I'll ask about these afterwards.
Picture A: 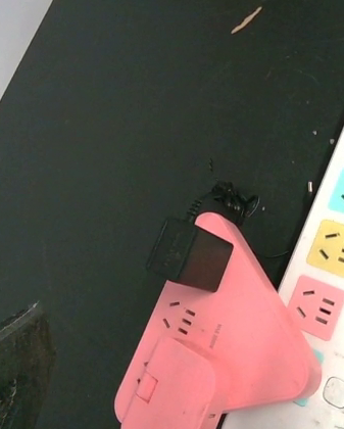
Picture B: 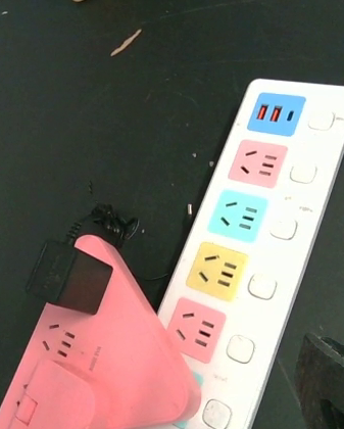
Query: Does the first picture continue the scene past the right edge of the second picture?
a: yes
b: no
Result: b
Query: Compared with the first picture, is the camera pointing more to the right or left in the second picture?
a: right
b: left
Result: a
